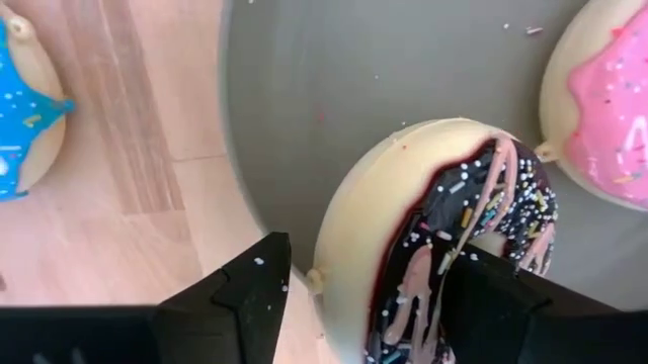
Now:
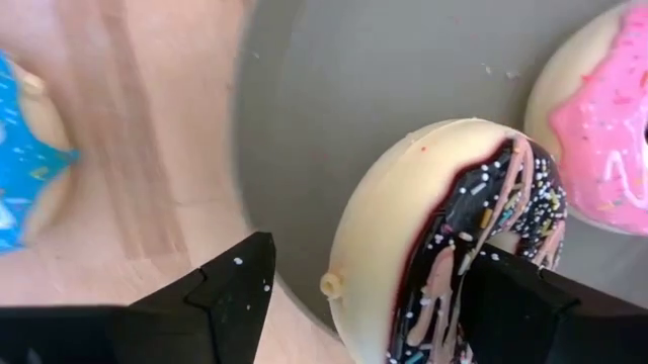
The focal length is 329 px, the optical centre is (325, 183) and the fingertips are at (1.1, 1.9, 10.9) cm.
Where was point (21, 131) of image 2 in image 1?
[10, 76]
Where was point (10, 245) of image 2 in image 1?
[8, 193]
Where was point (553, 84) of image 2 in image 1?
[578, 40]
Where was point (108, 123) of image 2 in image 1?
[103, 74]
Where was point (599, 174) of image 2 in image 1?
[620, 142]
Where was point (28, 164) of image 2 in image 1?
[19, 111]
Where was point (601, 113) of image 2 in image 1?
[630, 73]
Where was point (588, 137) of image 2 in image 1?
[612, 100]
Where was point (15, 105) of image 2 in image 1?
[3, 48]
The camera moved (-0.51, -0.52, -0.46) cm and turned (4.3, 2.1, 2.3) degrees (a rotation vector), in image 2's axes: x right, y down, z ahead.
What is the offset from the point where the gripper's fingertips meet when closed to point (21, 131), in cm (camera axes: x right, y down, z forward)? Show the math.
In image 1: (10, 76)
Lens distortion: small
With the camera's turn undone = (10, 76) rotated by (-4.3, -2.1, -2.3) degrees = (-11, 112)
Shift in x = -11 - 21 = -32 px
Pixels from centre = -11 - 325 = -336 px
Depth = (focal length × move right - pixels from centre × move ahead) / shift = (329 × (-0.51) - (-336) × (-0.46)) / (-32) = (-167.79 - 154.56) / (-32) = -322.35 / (-32) = 10.1 cm
Right of the camera ≈ -9.5 cm
Down from the camera ≈ -1.6 cm
From the fingertips = (right, down, depth) - fingertips = (-9.5, -1.6, 10.1) - (1.1, 1.9, 10.9) = (-10.6, -3.5, -0.8) cm
Between the fingers? no
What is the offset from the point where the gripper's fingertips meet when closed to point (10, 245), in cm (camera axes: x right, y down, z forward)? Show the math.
In image 1: (8, 193)
Lens distortion: small
With the camera's turn undone = (8, 193) rotated by (-4.3, -2.1, -2.3) degrees = (-17, 232)
Shift in x = -17 - 10 = -27 px
Pixels from centre = -17 - 325 = -342 px
Depth = (focal length × move right - pixels from centre × move ahead) / shift = (329 × (-0.51) - (-342) × (-0.46)) / (-27) = (-167.79 - 157.32) / (-27) = -325.11 / (-27) = 12.0 cm
Right of the camera ≈ -11.7 cm
Down from the camera ≈ 2.3 cm
From the fingertips = (right, down, depth) - fingertips = (-11.7, 2.3, 12.0) - (1.1, 1.9, 10.9) = (-12.8, 0.4, 1.1) cm
Between the fingers? no
